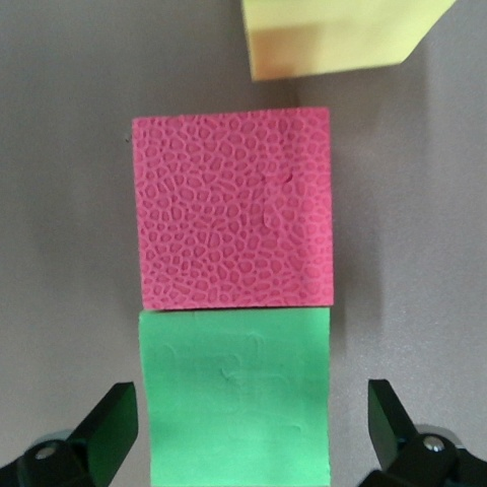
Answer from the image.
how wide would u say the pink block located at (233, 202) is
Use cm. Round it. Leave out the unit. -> 6
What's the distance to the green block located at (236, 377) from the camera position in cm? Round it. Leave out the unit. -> 12
